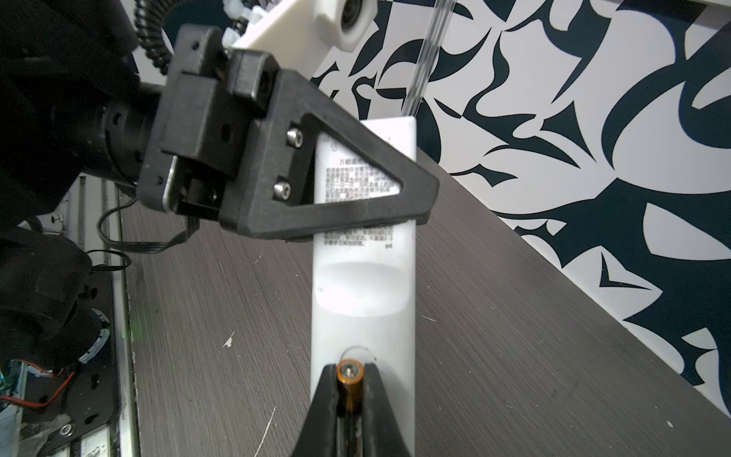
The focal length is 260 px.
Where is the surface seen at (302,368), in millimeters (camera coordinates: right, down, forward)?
(-60, 166, 328)

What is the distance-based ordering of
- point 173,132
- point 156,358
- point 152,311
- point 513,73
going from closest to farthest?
point 173,132 < point 156,358 < point 152,311 < point 513,73

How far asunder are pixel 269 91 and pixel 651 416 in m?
0.62

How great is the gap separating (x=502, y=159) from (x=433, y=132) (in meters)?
0.21

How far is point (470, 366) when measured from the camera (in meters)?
0.37

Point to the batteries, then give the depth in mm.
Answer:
[350,380], 83 mm

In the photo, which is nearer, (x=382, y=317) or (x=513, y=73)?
(x=382, y=317)

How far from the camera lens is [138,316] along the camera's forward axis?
1.099ft

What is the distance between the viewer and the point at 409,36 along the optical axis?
2.050ft

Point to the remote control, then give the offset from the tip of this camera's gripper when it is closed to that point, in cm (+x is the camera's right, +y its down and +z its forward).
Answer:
(364, 285), offset (0.8, -2.8, 2.0)

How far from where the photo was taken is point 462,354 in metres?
0.38

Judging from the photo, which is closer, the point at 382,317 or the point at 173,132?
the point at 173,132

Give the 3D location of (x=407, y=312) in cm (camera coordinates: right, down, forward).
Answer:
(2.6, 3.4, 11.3)

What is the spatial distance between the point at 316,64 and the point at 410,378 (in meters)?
0.16

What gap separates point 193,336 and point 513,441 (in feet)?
1.39

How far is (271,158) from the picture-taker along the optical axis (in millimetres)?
103

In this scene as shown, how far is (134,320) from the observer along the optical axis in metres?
0.33

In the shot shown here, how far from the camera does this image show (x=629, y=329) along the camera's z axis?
1.580 ft

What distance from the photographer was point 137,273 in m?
0.37
